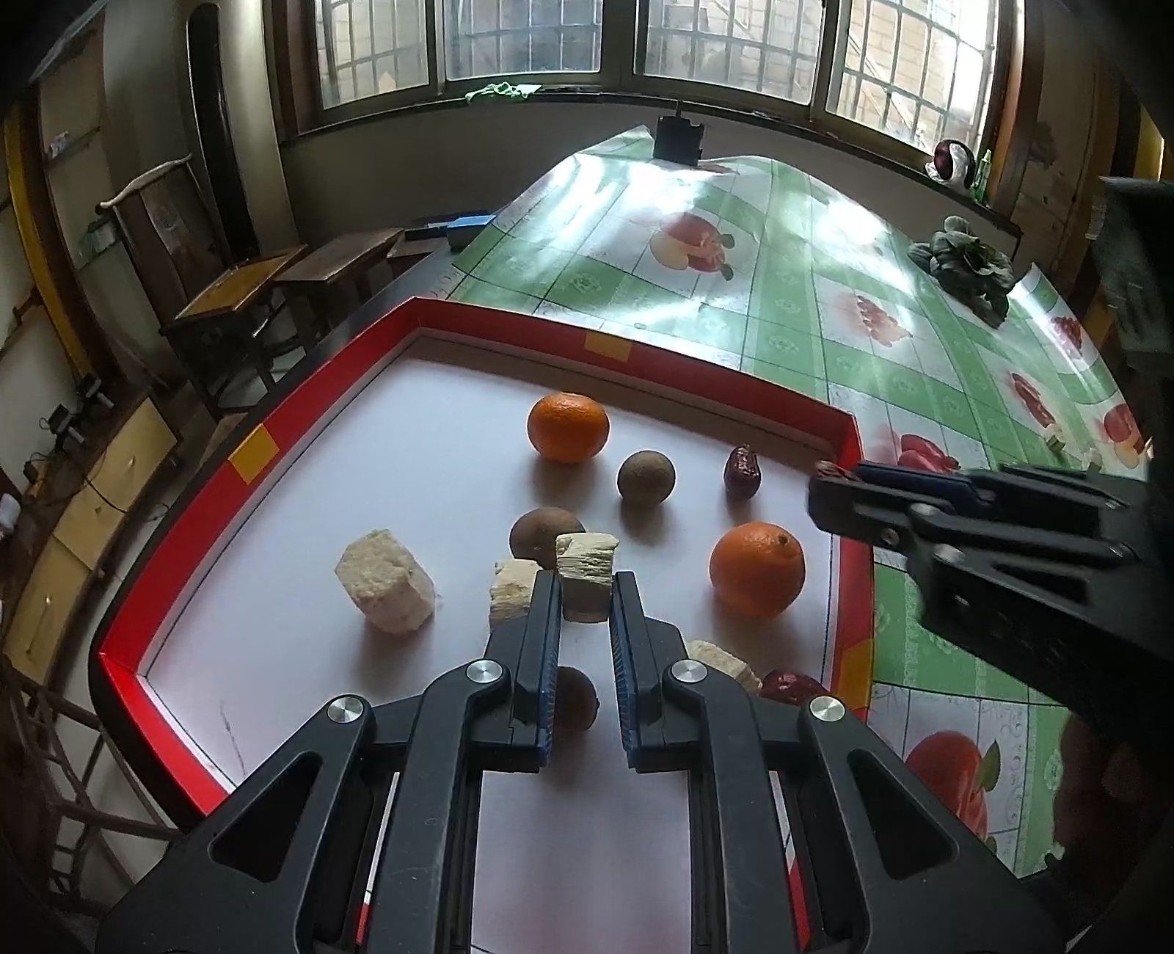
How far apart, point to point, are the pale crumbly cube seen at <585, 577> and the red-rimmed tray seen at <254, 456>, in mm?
169 mm

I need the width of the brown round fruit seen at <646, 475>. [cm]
2.4 cm

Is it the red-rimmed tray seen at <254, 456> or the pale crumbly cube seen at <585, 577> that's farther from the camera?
the red-rimmed tray

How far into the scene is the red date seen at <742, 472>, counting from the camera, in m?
0.184 m

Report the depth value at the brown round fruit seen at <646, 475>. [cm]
17.6 cm

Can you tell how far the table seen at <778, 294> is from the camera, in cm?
34.0 cm

